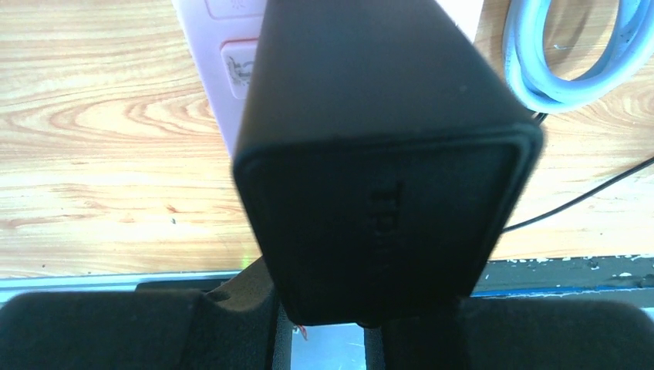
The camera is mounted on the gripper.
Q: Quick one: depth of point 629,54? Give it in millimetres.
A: 120 millimetres
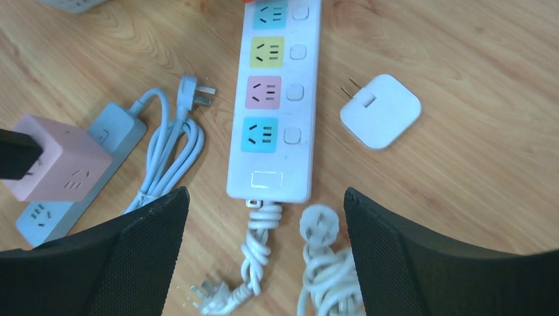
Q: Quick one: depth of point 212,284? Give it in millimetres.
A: 287 millimetres
